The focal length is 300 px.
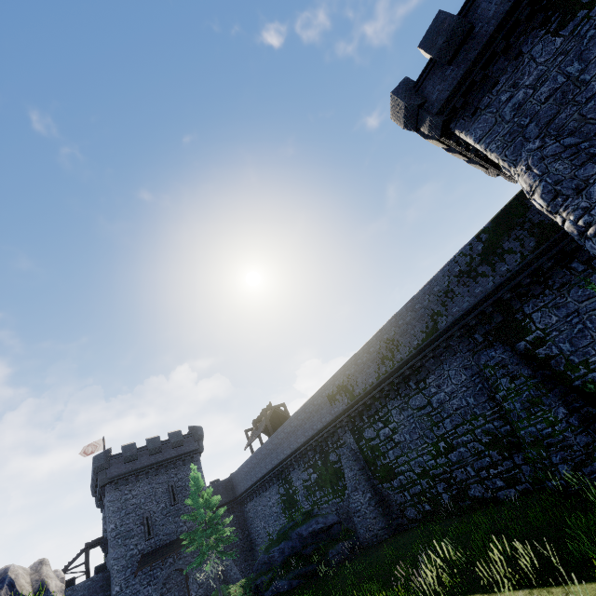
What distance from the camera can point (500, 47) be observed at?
11.2 meters

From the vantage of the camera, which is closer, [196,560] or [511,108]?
[511,108]

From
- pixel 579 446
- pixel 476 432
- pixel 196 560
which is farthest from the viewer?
pixel 196 560

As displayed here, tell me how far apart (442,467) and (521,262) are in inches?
467

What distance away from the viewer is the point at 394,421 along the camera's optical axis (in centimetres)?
1931

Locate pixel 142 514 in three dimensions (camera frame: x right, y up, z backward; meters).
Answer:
(-16.27, -22.72, -31.27)

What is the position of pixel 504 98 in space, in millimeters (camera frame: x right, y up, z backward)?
(7906, 7656, -11422)

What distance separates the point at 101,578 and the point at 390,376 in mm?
35168

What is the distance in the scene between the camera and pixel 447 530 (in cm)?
1394

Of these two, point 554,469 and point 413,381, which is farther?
point 413,381

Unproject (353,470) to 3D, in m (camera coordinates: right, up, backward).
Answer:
(3.96, -12.34, -21.28)

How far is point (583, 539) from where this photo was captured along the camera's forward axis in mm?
7570

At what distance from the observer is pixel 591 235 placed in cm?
934

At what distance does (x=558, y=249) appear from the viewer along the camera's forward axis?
40.3 ft

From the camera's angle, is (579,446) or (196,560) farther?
(196,560)

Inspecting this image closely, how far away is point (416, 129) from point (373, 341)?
1231 centimetres

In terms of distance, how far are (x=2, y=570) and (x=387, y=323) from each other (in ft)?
66.4

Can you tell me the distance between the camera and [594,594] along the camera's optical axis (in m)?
5.73

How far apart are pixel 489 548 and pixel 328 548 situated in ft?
42.7

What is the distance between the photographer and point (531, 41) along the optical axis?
1072cm

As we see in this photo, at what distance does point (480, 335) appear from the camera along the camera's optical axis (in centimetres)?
1510

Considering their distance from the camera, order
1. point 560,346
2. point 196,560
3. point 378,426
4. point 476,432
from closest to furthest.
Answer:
point 560,346 < point 476,432 < point 378,426 < point 196,560

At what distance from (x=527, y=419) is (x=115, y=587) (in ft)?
121
